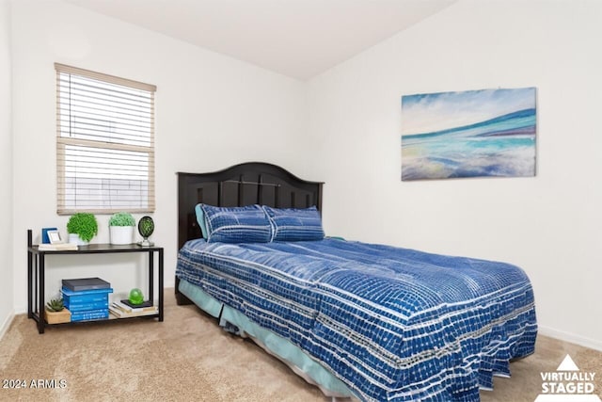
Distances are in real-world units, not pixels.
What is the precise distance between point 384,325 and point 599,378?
1428 mm

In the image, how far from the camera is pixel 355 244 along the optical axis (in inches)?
123

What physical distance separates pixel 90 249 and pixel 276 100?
8.64 feet

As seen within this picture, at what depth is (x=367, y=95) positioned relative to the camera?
4039 mm

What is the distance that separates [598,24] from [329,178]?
2697 millimetres

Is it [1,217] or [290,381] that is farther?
[1,217]

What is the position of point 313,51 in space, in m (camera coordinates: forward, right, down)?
(4.02, 0.13, -1.54)

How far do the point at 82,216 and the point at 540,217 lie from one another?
11.0 feet

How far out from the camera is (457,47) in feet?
10.6

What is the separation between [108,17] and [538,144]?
11.8 feet

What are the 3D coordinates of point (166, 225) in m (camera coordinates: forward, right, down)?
(3.65, -1.26, 0.23)

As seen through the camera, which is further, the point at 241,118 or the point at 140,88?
the point at 241,118

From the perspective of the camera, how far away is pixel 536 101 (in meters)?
2.77

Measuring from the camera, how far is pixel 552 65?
8.82 ft

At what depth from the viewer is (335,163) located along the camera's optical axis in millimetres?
4426

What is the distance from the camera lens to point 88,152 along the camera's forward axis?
3.26 metres

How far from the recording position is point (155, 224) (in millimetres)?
3584

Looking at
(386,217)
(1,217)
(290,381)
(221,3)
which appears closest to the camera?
(290,381)

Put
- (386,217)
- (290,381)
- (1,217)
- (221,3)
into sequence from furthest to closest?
(386,217), (221,3), (1,217), (290,381)

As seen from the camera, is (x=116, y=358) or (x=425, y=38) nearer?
(x=116, y=358)

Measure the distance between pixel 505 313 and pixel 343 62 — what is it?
323 cm

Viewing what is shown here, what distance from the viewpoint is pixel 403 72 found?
12.0ft

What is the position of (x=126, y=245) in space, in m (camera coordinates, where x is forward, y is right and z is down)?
(3.01, -1.35, 0.34)
